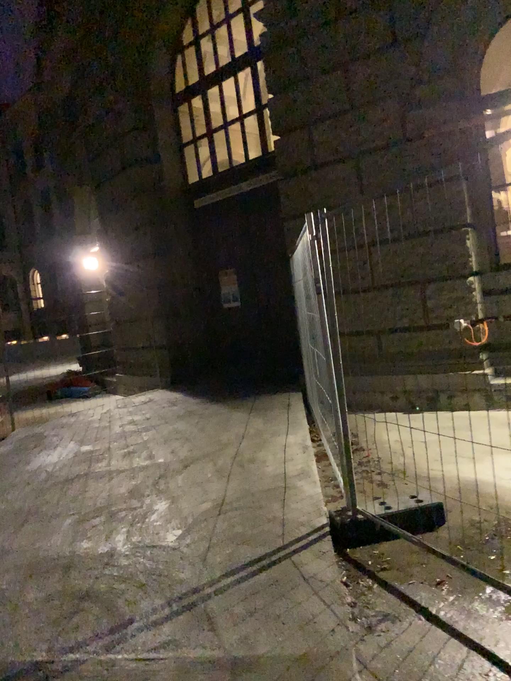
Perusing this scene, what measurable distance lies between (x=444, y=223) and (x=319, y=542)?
1870mm

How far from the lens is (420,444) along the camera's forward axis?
9.07 feet

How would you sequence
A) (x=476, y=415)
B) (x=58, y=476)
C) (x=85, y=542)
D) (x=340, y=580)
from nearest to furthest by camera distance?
(x=476, y=415) → (x=340, y=580) → (x=85, y=542) → (x=58, y=476)

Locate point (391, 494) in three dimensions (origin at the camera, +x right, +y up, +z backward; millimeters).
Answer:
(873, -1032, -3621)

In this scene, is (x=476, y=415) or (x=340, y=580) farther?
(x=340, y=580)

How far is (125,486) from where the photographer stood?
14.6 feet

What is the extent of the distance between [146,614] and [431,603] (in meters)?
1.32

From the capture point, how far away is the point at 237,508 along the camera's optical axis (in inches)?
148

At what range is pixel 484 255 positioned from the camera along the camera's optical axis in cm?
220

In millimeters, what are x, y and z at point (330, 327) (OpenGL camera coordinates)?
(464, 36, -3477)

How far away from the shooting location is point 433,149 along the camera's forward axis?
2426mm

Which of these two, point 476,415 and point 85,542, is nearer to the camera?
point 476,415

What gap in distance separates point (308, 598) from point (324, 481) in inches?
53.6

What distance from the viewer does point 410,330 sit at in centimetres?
274

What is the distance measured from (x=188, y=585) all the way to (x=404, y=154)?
2.36 m

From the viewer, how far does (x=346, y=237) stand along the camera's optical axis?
3.21m

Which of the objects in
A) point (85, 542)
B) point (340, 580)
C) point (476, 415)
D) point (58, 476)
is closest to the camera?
point (476, 415)

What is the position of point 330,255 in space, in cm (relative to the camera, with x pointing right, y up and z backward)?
(45, 46, -335)

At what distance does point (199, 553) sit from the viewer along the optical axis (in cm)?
321

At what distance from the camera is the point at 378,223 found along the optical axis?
290cm

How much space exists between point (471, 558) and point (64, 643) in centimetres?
191

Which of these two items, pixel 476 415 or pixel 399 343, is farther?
pixel 399 343

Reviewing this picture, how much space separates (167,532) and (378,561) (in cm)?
130
